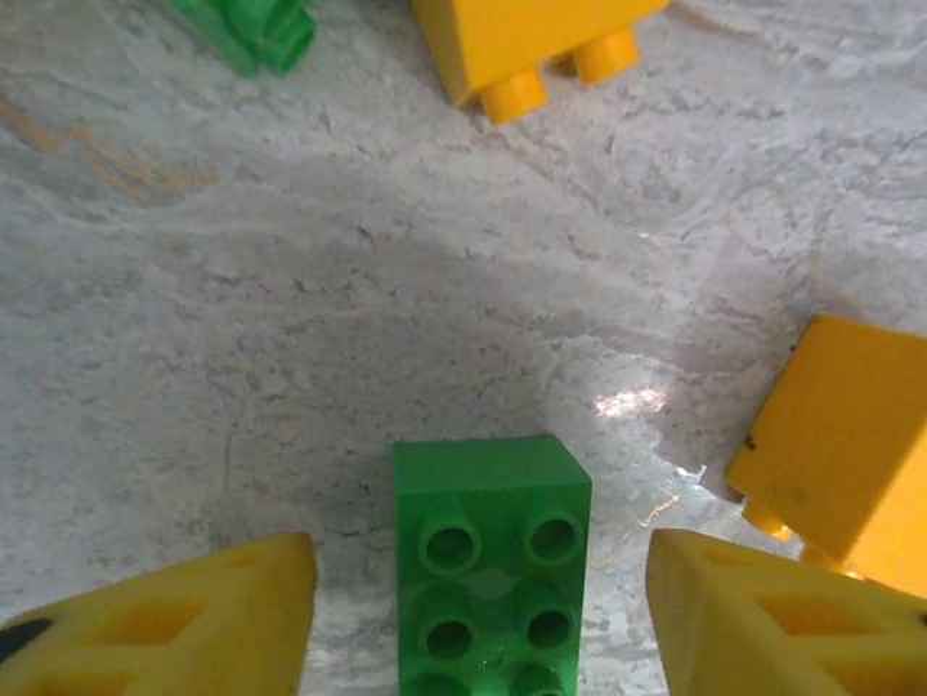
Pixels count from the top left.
Distance between end-effector fingertips and the yellow plastic brick at (536, 44)? Give it in mm. Just the number.
78
lateral delta fingertips to the small green studded plastic brick at (490, 500)
Give it in mm.
right by 2
In the image, to point at the small green studded plastic brick at (490, 500), up or down for the end effector?
up
Compute the depth of the small green studded plastic brick at (490, 500) in camera coordinates. Give it in mm. Just the number.
88
